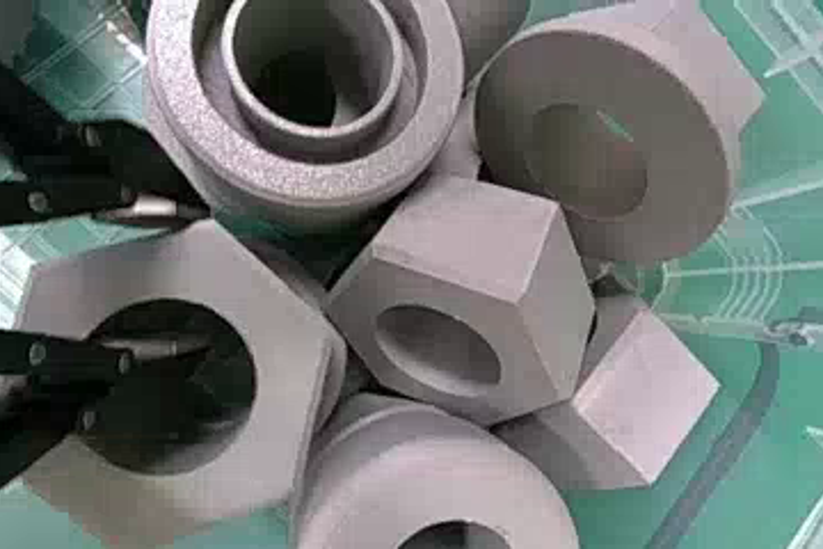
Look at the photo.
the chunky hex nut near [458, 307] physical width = 85 millimeters
